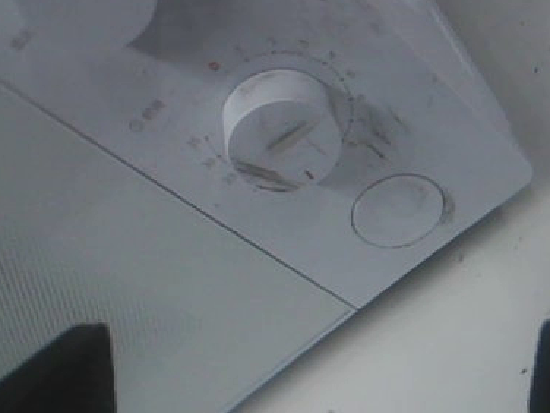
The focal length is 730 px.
Seen from the camera, which direction should I sweep my arm to get from the round button at pixel [400, 210] over to the power knob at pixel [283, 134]: right or left?
Left

A horizontal scan of the image sees the round button at pixel [400, 210] before the power knob. At which edge, right or left, does the scan finish?
Left

If this picture were rotated 90 degrees counterclockwise, which of the round button at pixel [400, 210] or the power knob would be further left?
The power knob

